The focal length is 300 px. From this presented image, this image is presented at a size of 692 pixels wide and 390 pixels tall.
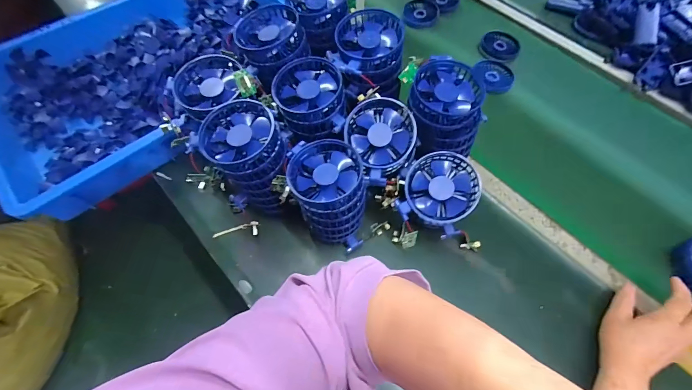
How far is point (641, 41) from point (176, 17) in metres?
0.998

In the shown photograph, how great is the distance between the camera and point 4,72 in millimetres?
530

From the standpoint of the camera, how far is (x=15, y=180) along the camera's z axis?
44.7 cm

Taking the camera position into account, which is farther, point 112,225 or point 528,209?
point 112,225

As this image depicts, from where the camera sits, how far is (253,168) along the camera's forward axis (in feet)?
1.146

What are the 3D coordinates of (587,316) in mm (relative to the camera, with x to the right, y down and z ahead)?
(328, 165, 410)

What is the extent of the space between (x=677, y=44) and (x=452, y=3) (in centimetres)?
45.9

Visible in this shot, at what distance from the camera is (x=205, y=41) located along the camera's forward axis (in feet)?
1.872

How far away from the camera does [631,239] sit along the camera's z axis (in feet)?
1.798

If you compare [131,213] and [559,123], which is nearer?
[559,123]

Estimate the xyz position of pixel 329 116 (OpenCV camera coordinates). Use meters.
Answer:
(-0.021, -0.102, 0.393)

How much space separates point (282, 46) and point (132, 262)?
1.388m

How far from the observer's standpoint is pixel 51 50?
1.858ft

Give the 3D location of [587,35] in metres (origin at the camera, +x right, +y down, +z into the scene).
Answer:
(0.550, -0.364, 0.687)

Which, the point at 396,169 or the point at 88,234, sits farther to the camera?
the point at 88,234

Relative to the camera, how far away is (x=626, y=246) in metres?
0.555

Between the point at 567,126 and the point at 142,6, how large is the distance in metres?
0.897

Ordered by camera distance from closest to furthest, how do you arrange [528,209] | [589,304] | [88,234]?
[589,304]
[528,209]
[88,234]

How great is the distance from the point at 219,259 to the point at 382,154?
289 mm

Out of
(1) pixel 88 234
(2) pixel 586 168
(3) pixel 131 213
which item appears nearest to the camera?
(2) pixel 586 168

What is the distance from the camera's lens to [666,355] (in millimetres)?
363

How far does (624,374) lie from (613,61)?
0.624m

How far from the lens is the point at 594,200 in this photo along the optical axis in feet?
1.918
